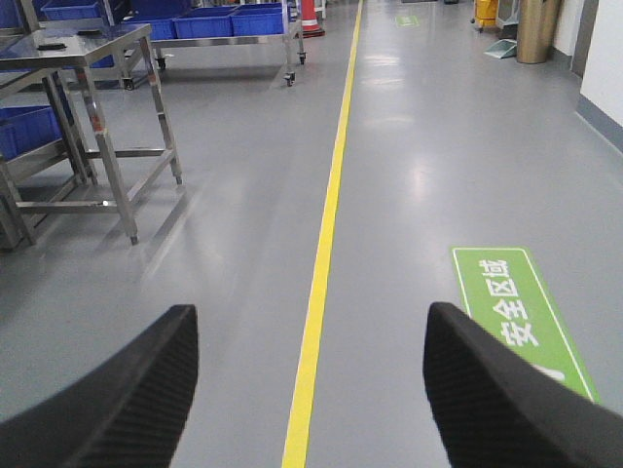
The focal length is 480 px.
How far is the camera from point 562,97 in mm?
3233

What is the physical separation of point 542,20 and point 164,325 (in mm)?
4498

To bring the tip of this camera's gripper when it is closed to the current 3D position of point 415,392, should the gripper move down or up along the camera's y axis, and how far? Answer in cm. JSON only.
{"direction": "down", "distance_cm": 44.4}

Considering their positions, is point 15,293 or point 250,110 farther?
point 250,110

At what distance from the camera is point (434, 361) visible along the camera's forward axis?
0.362ft

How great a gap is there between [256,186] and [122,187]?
0.704 meters

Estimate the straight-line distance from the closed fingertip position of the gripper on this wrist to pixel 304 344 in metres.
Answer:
1.415

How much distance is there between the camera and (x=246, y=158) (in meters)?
2.770

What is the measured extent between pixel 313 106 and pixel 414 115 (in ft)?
2.445

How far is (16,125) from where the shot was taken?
7.264 feet

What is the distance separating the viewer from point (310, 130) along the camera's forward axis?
3071 millimetres

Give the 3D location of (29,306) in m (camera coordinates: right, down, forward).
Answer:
(-1.015, 0.321, 1.749)

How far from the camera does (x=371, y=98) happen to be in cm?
353.8

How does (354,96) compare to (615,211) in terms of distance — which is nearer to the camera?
(615,211)

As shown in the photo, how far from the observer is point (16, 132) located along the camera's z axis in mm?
2219

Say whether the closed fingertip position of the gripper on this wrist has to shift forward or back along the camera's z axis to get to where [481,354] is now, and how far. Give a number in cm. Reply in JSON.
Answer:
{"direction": "back", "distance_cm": 3.0}

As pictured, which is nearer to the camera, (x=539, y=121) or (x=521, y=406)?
(x=521, y=406)

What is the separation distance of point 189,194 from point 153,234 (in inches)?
14.81

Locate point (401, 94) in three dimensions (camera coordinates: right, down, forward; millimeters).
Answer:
(675, -920, 3576)

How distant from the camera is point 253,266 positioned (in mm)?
1856

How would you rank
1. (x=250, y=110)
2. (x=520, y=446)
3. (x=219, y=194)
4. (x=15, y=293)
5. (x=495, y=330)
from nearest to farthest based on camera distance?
(x=520, y=446) < (x=495, y=330) < (x=15, y=293) < (x=219, y=194) < (x=250, y=110)

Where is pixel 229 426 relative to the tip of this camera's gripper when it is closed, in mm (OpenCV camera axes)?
(-213, 515, 1141)

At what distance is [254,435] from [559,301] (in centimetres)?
105.1

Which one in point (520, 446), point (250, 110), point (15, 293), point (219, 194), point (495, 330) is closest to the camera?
point (520, 446)

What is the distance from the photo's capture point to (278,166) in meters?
2.644

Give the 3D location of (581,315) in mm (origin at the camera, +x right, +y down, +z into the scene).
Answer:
(847, 305, 1512)

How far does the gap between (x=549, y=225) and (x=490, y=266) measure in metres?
0.396
